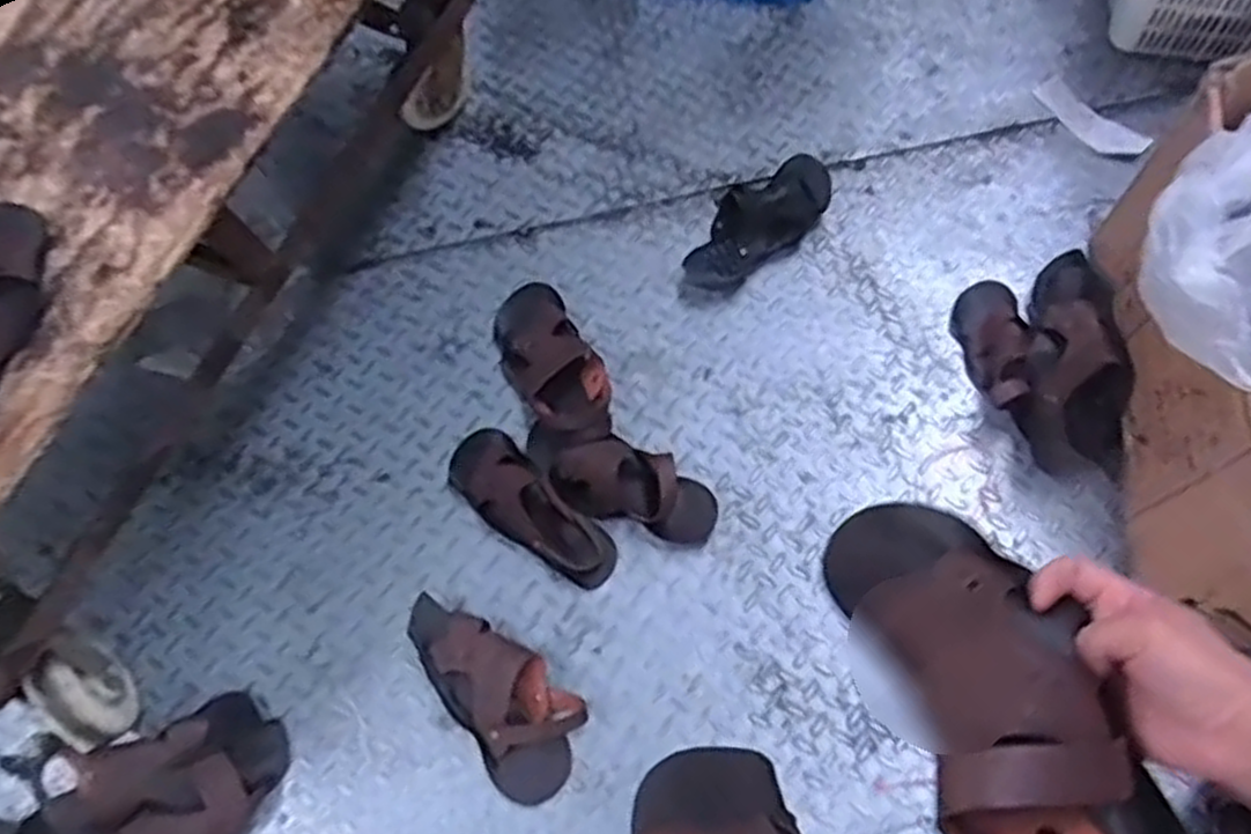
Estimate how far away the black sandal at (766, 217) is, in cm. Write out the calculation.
Edge pixels: (681, 277), (830, 174)
Real size ≈ 26.7 cm
Size in the image = √((830 - 681)² + (277 - 174)²) = 181 px
Focal length ≈ 910 px
Depth = focal length × real size / size in the image = 910 × 26.7 / 181 = 134.2 cm
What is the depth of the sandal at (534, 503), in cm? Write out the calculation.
Edge pixels: (459, 443), (604, 584)
Real size ≈ 26.5 cm
Size in the image = √((604 - 459)² + (584 - 443)²) = 202 px
Depth = focal length × real size / size in the image = 910 × 26.5 / 202 = 119.4 cm
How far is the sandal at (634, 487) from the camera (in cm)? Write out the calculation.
Edge pixels: (527, 449), (717, 513)
Real size ≈ 26.3 cm
Size in the image = √((717 - 527)² + (513 - 449)²) = 200 px
Depth = focal length × real size / size in the image = 910 × 26.3 / 200 = 119.7 cm
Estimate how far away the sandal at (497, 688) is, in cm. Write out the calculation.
Edge pixels: (421, 594), (552, 800)
Real size ≈ 29.6 cm
Size in the image = √((552 - 421)² + (800 - 594)²) = 244 px
Depth = focal length × real size / size in the image = 910 × 29.6 / 244 = 110.4 cm
